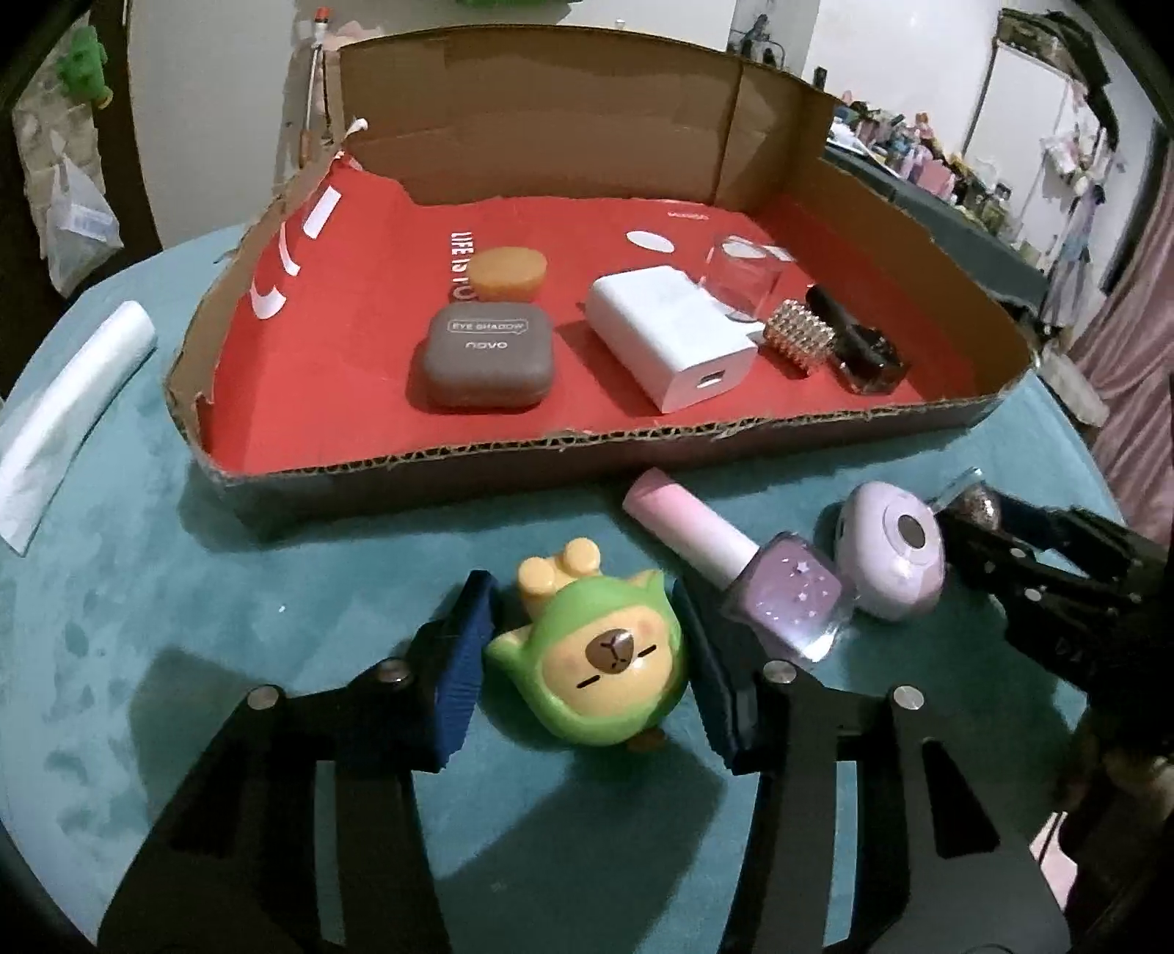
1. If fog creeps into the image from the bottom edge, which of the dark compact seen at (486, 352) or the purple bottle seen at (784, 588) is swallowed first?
the purple bottle
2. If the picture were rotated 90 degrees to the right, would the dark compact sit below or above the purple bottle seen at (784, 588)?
above
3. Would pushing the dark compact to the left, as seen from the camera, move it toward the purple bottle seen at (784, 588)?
no
